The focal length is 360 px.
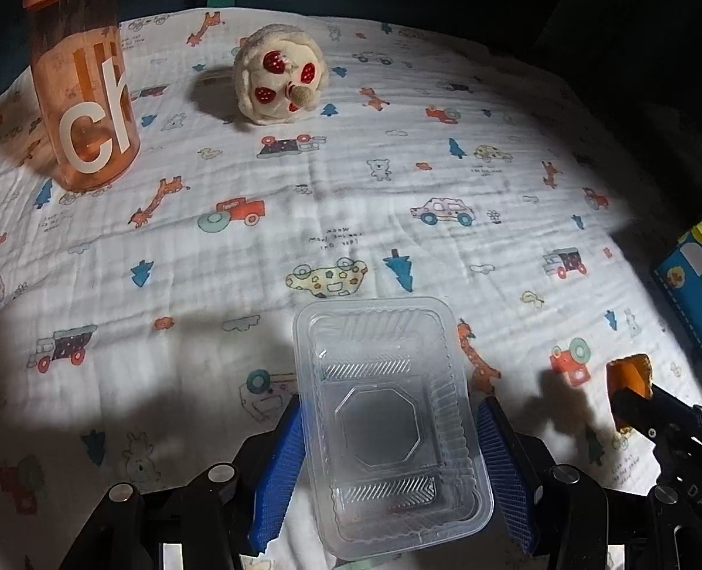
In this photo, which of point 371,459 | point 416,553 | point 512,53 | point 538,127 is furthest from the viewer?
point 512,53

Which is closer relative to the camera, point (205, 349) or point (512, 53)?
point (205, 349)

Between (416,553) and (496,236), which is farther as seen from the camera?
(496,236)

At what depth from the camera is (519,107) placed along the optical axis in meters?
0.424

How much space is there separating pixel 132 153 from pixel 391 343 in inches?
10.00

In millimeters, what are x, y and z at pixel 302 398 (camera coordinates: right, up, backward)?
(-16, -37, -113)

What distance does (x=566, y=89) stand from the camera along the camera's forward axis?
20.68 inches

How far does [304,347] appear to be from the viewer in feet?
0.400

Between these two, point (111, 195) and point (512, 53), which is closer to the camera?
point (111, 195)

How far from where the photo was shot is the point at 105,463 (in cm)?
13.8

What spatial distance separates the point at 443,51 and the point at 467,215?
0.356 metres

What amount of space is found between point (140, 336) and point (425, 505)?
0.169 m

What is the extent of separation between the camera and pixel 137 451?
0.481ft

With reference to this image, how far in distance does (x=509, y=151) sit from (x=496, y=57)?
29.6 centimetres

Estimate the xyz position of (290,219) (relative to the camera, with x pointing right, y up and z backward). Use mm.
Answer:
(-41, 44, -239)

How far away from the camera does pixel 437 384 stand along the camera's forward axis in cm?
12.8

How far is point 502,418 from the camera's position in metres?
0.096

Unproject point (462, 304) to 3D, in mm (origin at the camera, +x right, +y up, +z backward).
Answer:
(73, -12, -228)

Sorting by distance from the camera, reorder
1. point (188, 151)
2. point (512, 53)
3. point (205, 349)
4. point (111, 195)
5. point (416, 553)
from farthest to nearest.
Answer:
point (512, 53)
point (188, 151)
point (111, 195)
point (205, 349)
point (416, 553)

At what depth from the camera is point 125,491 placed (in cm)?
6.4

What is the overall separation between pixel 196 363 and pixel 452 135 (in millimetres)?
310

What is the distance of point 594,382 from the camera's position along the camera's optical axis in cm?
21.2

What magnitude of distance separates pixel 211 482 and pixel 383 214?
0.713ft
